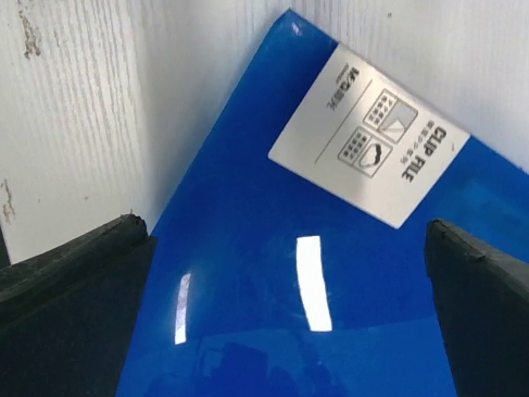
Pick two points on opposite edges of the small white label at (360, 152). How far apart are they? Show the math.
True size ≈ 5.2 cm
Edges: (332, 193), (404, 91)
Size in the image = √((404 − 332)² + (193 − 91)²) = 125 px
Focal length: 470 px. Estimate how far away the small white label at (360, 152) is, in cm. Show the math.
Depth = focal length × true size / size in the image = 470 × 5.2 / 125 = 19.6 cm
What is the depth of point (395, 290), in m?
0.24
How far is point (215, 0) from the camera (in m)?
0.19
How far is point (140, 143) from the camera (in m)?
0.20
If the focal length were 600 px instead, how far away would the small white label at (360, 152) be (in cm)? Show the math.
Depth = focal length × true size / size in the image = 600 × 5.2 / 125 = 25.0 cm
